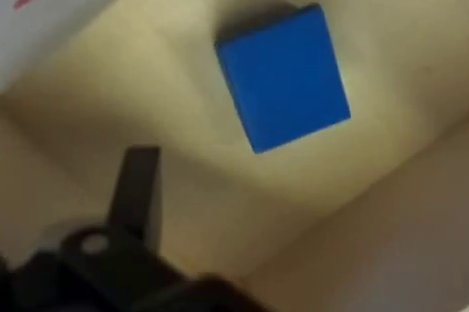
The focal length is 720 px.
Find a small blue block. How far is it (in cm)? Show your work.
Position in the image: (278, 64)
Endpoints: (234, 99), (335, 59)
Apparent span = sqrt((335 - 234)**2 + (99 - 59)**2) = 109 px
Real span ~ 3.0 cm
Depth = focal length * real span / apparent span = 720 * 3.0 / 109 = 19.8 cm
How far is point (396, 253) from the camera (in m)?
0.215
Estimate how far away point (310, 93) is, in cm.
20.2
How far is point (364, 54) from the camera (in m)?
0.219
